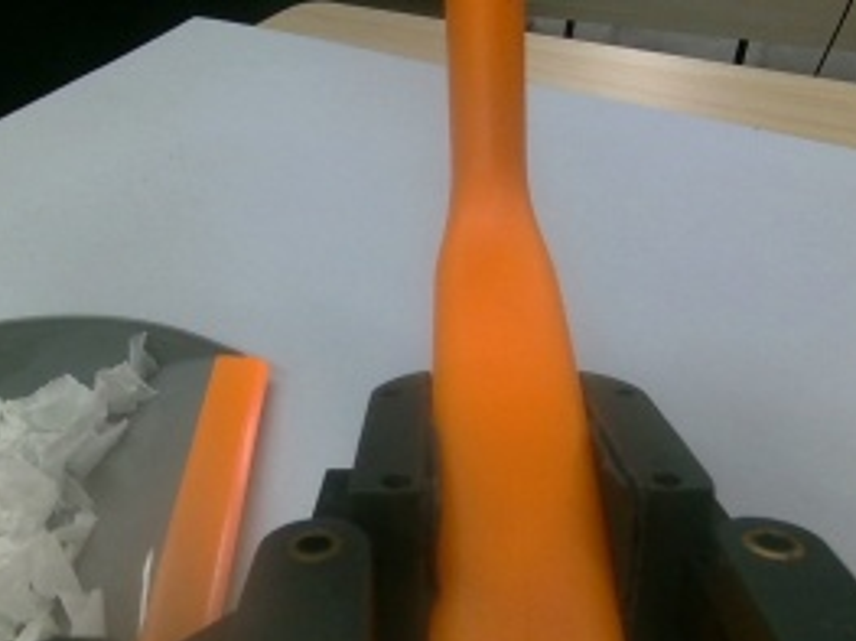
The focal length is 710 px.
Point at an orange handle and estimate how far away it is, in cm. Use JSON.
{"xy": [206, 522], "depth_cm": 19.1}
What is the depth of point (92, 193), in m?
0.344
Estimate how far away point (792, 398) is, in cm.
20.4
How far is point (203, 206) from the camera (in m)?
0.321
